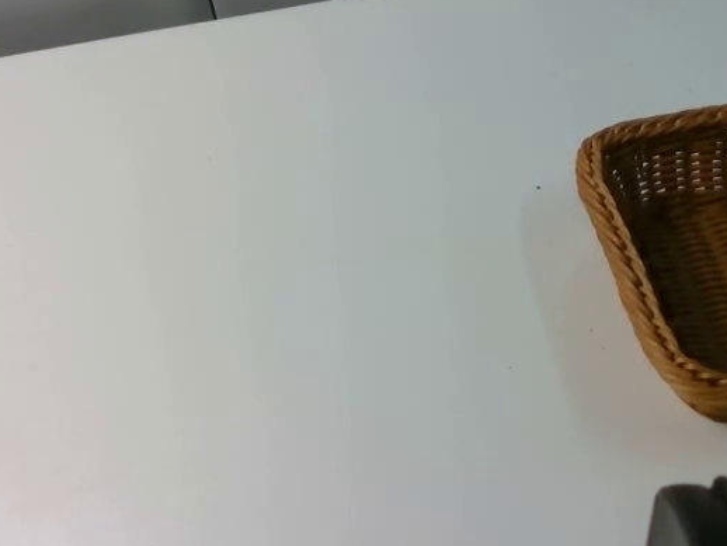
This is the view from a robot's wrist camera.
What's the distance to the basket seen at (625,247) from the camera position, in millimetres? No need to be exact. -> about 442 millimetres
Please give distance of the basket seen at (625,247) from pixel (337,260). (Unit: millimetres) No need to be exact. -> about 188 millimetres
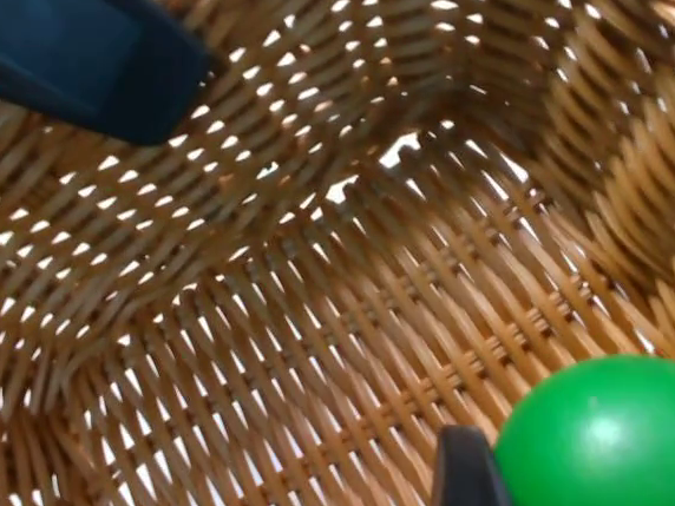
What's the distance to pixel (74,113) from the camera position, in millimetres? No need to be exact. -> about 131 millimetres
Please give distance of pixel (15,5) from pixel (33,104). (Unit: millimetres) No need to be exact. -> about 17 millimetres
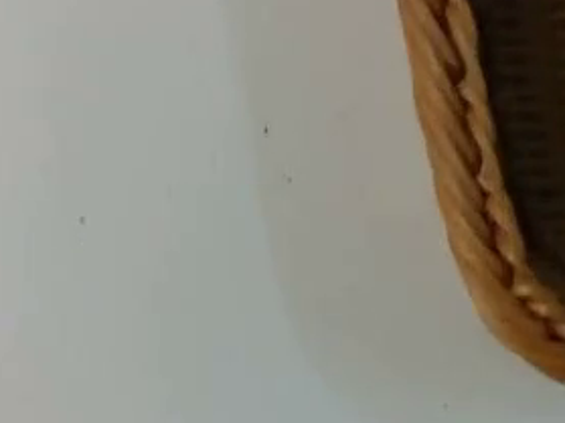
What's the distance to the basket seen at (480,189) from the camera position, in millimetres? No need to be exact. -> about 277 millimetres
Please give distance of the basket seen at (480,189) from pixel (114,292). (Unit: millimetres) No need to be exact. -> about 95 millimetres
